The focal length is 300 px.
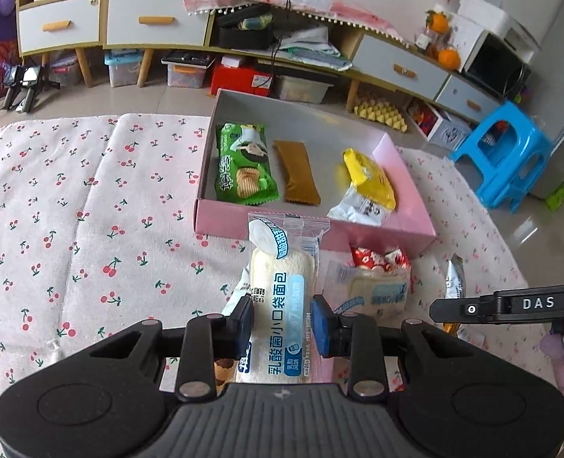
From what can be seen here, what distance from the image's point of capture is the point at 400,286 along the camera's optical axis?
24.3cm

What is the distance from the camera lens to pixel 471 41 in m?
0.878

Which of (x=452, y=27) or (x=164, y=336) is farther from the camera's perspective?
(x=452, y=27)

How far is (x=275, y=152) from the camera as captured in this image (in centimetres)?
35.7

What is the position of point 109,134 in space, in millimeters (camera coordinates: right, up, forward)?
(-209, 116, 302)

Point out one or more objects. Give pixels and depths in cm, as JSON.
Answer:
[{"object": "shallow pink cardboard box", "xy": [362, 234], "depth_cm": 26.9}, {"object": "cherry-print table", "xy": [66, 222], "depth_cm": 21.9}]

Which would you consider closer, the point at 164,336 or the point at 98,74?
the point at 164,336

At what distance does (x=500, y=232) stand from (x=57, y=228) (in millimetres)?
1453

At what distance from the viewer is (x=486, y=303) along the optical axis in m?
0.142

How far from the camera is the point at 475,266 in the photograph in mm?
347

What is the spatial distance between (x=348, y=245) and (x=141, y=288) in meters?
0.190

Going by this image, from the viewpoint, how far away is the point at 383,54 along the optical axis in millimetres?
945

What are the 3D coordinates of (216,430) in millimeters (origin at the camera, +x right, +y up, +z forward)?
(-13, -39, 46)

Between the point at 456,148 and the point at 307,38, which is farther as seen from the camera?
the point at 456,148

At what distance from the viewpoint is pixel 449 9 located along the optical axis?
0.942m

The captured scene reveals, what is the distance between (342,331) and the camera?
0.099 m

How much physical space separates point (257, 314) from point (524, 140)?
1.382 meters

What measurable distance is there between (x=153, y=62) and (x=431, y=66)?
112.3 centimetres
